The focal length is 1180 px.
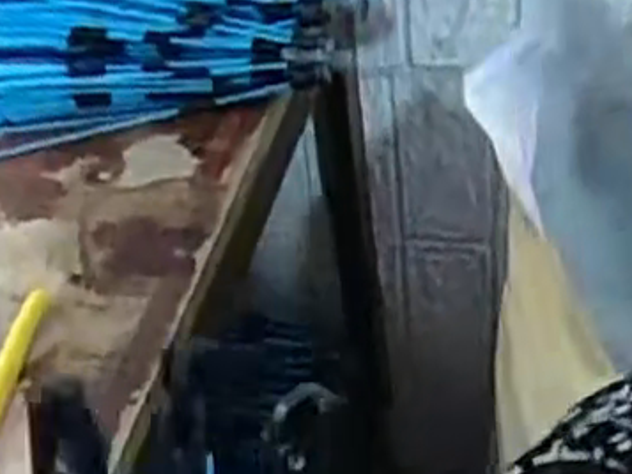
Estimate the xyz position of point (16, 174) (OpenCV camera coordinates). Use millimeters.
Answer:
(-173, -36, 679)

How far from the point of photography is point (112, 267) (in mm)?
604

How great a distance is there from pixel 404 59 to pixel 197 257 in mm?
369

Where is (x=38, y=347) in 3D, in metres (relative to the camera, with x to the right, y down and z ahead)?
(-0.133, 0.052, 0.553)

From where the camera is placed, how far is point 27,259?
609mm

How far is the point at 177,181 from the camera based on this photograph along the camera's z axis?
656 mm

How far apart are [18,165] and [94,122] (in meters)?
0.05

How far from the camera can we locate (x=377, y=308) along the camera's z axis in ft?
3.59

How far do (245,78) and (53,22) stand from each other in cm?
12.1

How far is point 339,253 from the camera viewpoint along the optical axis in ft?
3.44

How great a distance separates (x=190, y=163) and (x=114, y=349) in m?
0.15

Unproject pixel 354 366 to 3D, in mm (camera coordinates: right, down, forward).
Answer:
(36, 124, 1117)

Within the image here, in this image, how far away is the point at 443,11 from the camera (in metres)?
0.90

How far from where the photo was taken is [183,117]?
0.69 metres

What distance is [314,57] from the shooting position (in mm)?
700

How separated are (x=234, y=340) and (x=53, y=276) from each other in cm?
44.1

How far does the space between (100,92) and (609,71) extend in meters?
0.33

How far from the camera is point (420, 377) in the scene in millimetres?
1152
